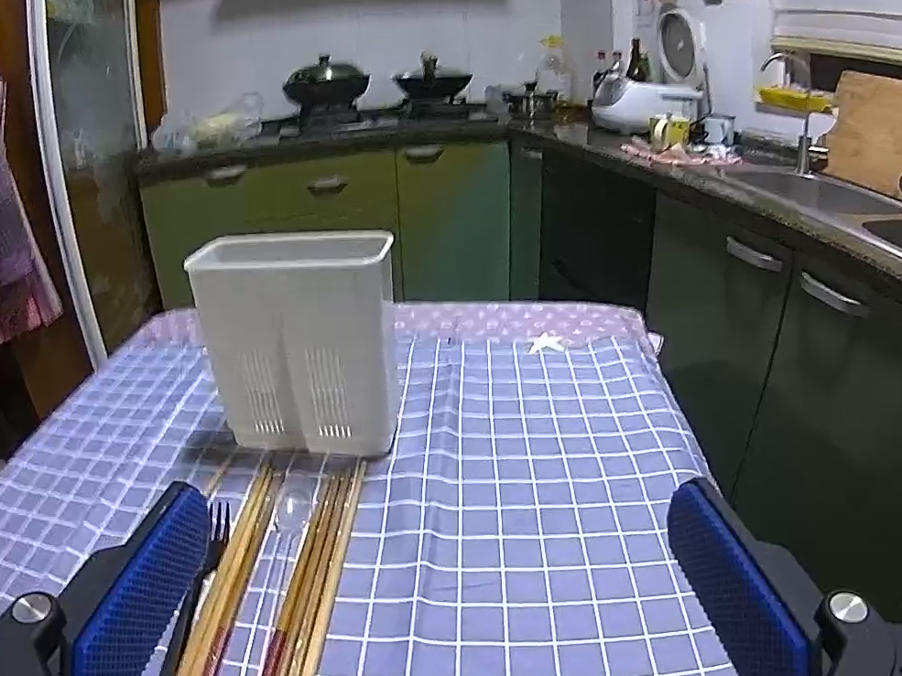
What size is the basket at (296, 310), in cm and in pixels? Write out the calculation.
Physical size ≈ 16.6 cm
Opposite edges: (288, 233), (293, 447)
Size in pixels = √((293 − 288)² + (447 − 233)²) = 214 px
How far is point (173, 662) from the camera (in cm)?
25.5
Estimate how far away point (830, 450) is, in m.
0.678
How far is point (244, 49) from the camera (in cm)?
199.9
